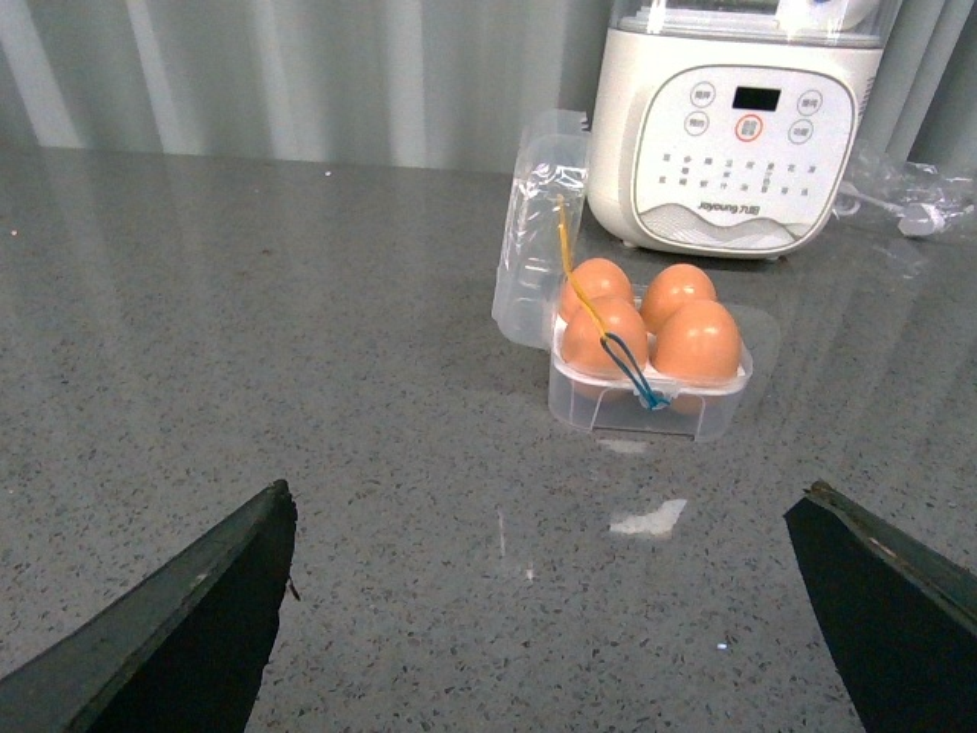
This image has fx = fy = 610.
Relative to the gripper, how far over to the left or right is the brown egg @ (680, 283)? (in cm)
Right 9.7 cm.

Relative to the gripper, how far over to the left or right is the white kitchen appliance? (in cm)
Right 16.5 cm.

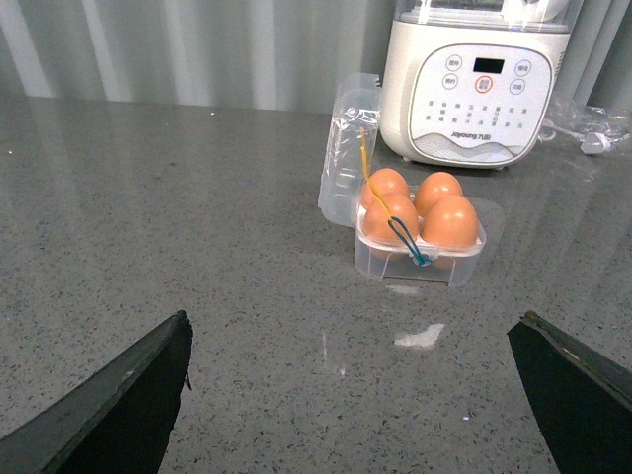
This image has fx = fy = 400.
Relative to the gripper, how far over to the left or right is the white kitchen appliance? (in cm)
Right 16.5 cm.

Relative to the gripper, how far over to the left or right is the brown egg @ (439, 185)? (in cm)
Right 9.6 cm.

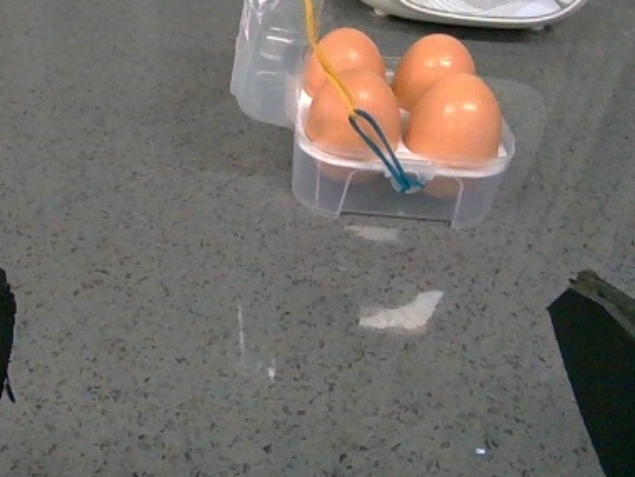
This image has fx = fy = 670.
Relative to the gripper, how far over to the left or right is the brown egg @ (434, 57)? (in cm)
Right 9.7 cm.

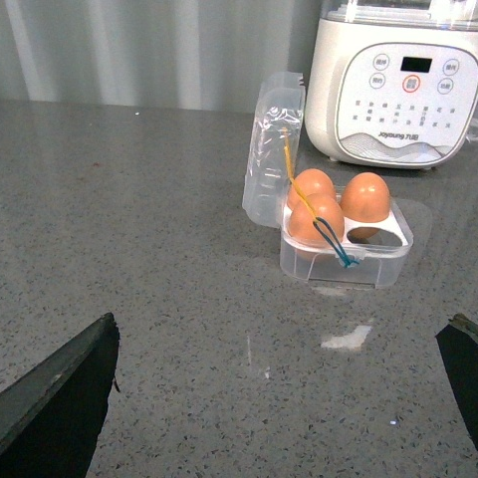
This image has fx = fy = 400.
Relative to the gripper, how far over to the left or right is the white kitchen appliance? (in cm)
Right 16.2 cm.

